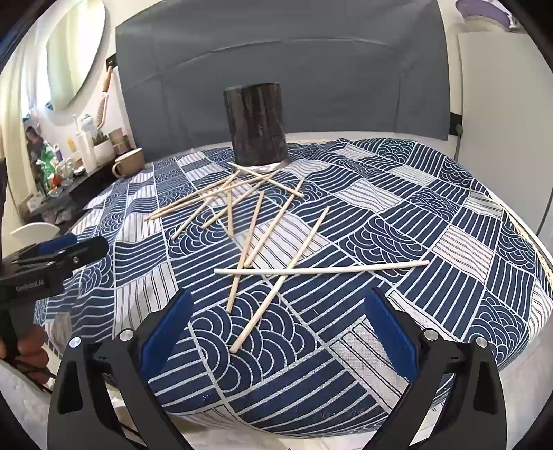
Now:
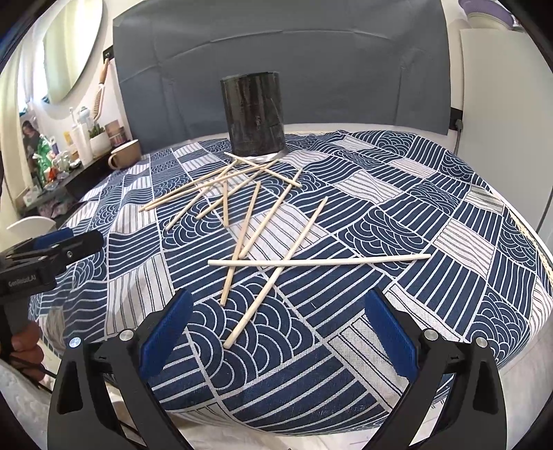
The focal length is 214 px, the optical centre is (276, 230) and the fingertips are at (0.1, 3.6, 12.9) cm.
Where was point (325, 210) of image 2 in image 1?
[326, 219]
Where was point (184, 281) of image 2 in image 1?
[191, 289]
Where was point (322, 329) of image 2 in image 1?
[324, 334]
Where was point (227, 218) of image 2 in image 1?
[231, 228]
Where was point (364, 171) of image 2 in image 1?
[365, 179]
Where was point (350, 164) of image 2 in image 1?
[351, 173]
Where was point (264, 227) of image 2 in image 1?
[267, 237]
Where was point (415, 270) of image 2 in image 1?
[414, 276]
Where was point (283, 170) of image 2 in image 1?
[286, 180]
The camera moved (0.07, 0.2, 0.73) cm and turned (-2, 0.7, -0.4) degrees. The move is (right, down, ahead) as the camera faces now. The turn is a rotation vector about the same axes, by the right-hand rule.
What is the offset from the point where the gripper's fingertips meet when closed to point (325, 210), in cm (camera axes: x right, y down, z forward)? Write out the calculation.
Same point in image 1: (326, 219)
Lens distortion: small
Corrected for the turn = (326, 219) rotated by (2, -0.7, 0.4) degrees = (323, 212)
Parallax in x = 323 - 325 = -2 px, too small to triangulate
Depth ≈ 23.2 cm
Right of the camera = (x - centre x) * depth / focal length = (325 - 276) * 23.2 / 214 = 5.3 cm
Down from the camera = (y - centre y) * depth / focal length = (210 - 230) * 23.2 / 214 = -2.2 cm
Offset = (right, down, depth) - fingertips = (5.3, -2.2, 23.2) - (0.1, 3.6, 12.9) = (5.2, -5.8, 10.3) cm
Would the fingertips close on that exact spot? no
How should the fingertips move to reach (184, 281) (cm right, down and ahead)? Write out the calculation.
Same point in image 1: (191, 289)
Lens distortion: small
Corrected for the turn = (191, 289) rotated by (2, -0.7, 0.4) degrees = (188, 281)
Parallax in x = 188 - 184 = 4 px, too small to triangulate
Depth ≈ 16.7 cm
Right of the camera ≈ -7.9 cm
Down from the camera ≈ 4.4 cm
Offset = (right, down, depth) - fingertips = (-7.9, 4.4, 16.7) - (0.1, 3.6, 12.9) = (-8.0, 0.8, 3.8) cm
Would the fingertips close on that exact spot? no
